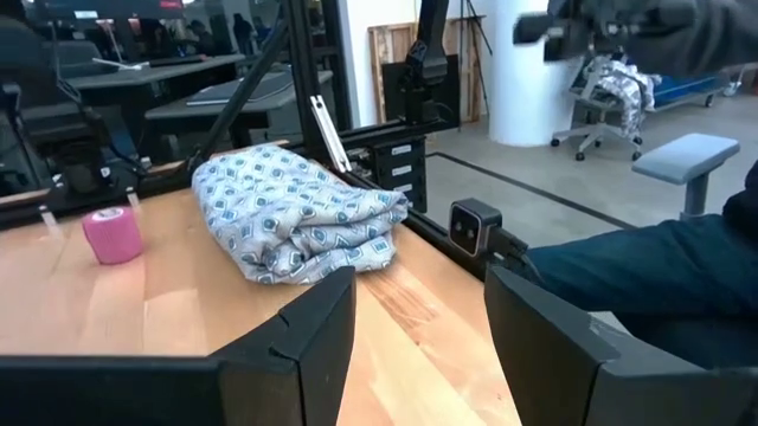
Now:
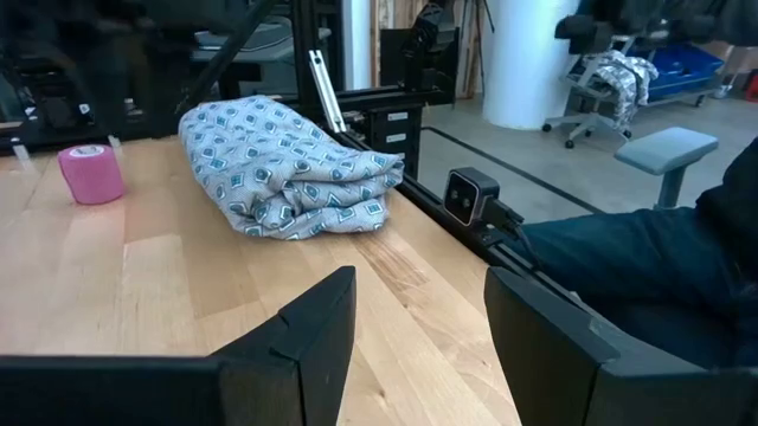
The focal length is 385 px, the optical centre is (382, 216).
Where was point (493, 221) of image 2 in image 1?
[499, 250]
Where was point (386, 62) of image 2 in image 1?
[389, 95]
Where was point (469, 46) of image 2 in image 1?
[469, 71]
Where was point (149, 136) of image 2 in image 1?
[166, 191]
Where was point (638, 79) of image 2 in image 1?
[642, 86]
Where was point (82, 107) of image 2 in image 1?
[103, 170]
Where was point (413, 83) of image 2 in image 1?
[414, 116]
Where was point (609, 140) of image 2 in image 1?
[619, 148]
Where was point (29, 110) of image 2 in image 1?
[56, 177]
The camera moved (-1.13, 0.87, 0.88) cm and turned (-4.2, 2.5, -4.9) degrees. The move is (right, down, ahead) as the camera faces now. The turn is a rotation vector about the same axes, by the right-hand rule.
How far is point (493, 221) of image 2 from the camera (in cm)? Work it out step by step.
Same point in image 1: (499, 250)
Lens distortion: small
Corrected for the turn = (499, 250) rotated by (4.2, -2.5, 4.9) degrees = (478, 230)
Disparity in x = 478 - 493 = -15 px
Pixels from centre = 478 - 382 = 96 px
Depth = (focal length × move right - pixels from centre × move ahead) / disparity = (385 × (-1.13) - 96 × 0.88) / (-15) = (-435.05 - 84.48) / (-15) = -519.53 / (-15) = 34.6 cm
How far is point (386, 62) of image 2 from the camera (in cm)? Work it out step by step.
Same point in image 1: (389, 95)
Lens distortion: small
Corrected for the turn = (389, 95) rotated by (4.2, -2.5, 4.9) degrees = (384, 64)
Disparity in x = 384 - 386 = -2 px, too small to triangulate
Depth by eye ≈ 314.4 cm
